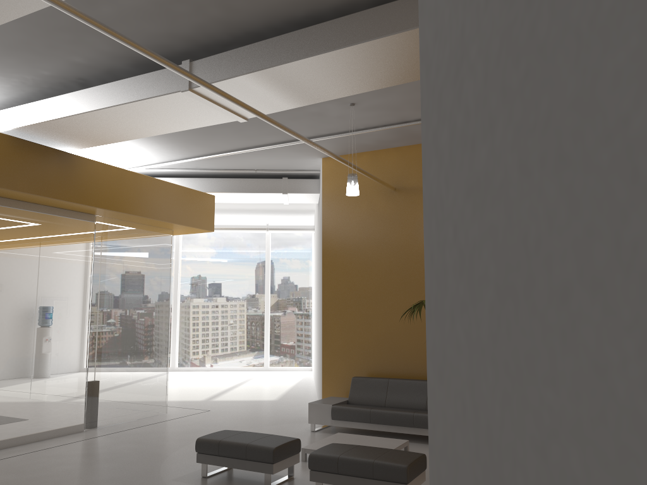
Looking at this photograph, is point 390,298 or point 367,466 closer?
point 367,466

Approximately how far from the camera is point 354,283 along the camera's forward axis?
940 cm

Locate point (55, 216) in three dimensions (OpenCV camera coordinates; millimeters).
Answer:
(-3913, -383, 8174)

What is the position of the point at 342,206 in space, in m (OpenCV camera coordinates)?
(0.33, -0.62, 9.68)

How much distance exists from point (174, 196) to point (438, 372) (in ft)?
28.8

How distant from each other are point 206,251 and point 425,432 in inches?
458

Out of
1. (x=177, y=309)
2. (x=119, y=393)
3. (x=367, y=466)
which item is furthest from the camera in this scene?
(x=177, y=309)

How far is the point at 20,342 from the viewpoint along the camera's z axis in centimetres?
758

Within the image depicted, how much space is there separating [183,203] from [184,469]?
4909 millimetres

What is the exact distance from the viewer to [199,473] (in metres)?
6.14

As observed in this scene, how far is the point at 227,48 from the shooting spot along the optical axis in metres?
5.87

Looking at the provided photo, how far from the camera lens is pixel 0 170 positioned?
22.8 ft

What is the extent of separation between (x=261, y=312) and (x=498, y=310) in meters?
16.8

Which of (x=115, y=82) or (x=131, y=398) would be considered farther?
(x=131, y=398)

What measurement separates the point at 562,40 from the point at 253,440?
572 cm

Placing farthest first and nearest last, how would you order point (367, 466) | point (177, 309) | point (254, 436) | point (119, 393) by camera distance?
point (177, 309) > point (119, 393) > point (254, 436) > point (367, 466)

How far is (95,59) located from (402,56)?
3.38m

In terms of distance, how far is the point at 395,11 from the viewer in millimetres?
4720

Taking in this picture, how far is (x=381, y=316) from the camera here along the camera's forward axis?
9113 millimetres

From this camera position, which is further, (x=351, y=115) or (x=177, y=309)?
(x=177, y=309)

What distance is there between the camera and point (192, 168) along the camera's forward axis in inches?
420

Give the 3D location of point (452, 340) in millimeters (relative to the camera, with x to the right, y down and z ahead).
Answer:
(307, 233, 1339)

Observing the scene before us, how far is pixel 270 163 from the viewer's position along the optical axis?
10368 mm
